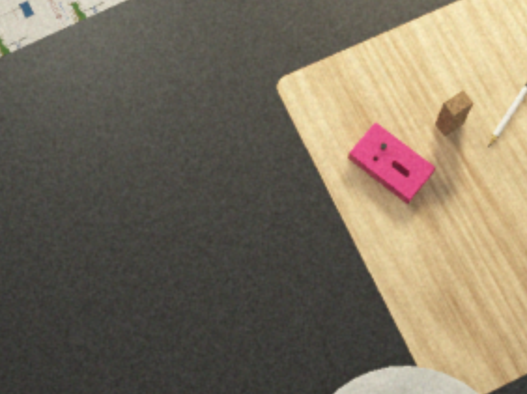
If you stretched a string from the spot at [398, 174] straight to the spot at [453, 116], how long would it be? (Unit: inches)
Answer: 3
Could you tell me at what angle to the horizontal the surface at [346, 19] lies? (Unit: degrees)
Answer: 0
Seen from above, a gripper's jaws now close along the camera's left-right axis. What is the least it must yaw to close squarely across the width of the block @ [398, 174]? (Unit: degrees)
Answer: 45
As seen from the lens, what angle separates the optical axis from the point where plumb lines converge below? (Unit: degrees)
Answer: 16
